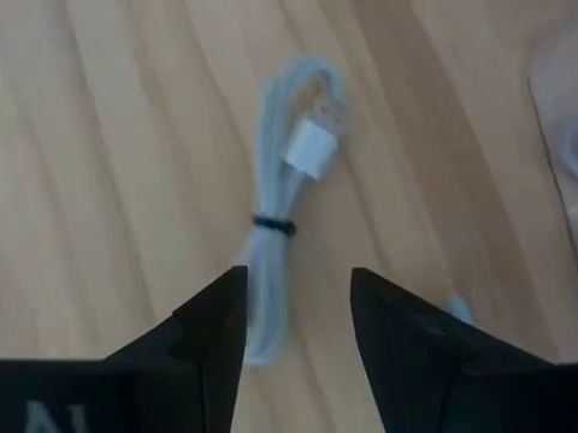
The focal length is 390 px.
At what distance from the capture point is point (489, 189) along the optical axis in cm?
14.9

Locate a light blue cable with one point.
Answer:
[455, 308]

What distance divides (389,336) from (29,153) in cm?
16.0

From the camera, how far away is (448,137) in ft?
0.49

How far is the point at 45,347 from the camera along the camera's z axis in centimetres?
15.4

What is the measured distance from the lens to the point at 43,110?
0.523 feet

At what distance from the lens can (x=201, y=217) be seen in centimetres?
15.3

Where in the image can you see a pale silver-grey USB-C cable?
(287, 229)

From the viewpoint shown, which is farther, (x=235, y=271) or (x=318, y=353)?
(x=318, y=353)

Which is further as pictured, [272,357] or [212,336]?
[272,357]

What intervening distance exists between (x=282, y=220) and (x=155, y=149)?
60 millimetres

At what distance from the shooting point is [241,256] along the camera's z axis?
0.15 m

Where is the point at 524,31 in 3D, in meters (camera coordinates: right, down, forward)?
(0.089, -0.070, 0.152)

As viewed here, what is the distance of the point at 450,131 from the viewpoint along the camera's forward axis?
0.494ft

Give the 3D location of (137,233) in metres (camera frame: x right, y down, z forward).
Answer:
(-0.061, 0.007, 0.154)

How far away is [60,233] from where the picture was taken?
0.16 metres

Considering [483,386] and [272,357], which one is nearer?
[483,386]

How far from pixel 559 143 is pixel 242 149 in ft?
0.39
